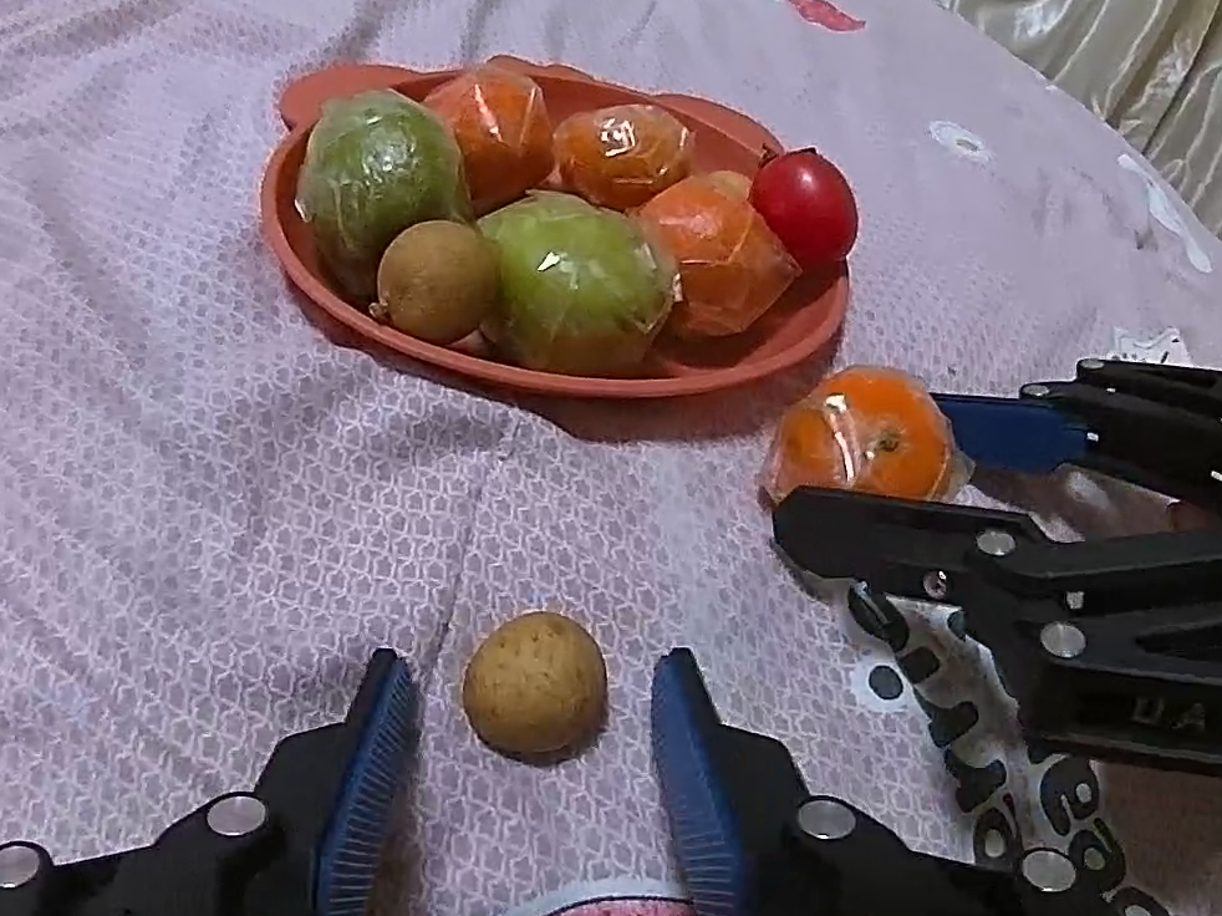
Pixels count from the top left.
Rotate the picture so its left edge becomes the top. Is the small brown round fruit @ (x=534, y=683) now below or above the orange @ (x=864, y=441)?
Answer: above
Suppose the orange @ (x=864, y=441) was accidentally set down in the small brown round fruit @ (x=534, y=683)'s spot. To return it, should it go left or right in this view?
Answer: right
